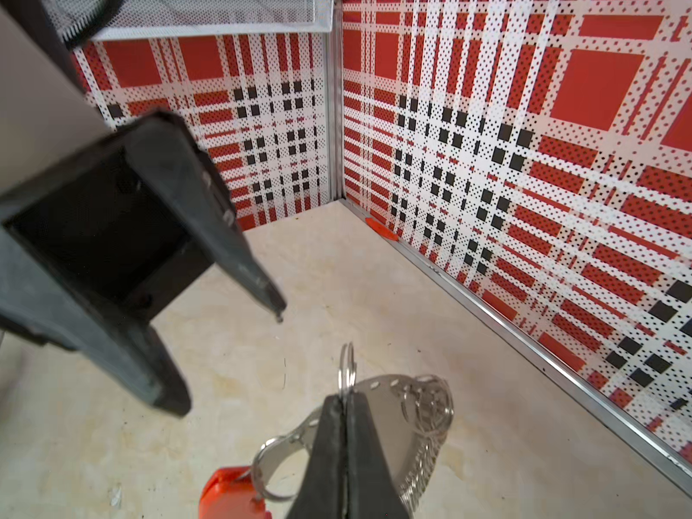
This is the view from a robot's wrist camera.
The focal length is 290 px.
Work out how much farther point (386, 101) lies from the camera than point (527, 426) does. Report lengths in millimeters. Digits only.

224

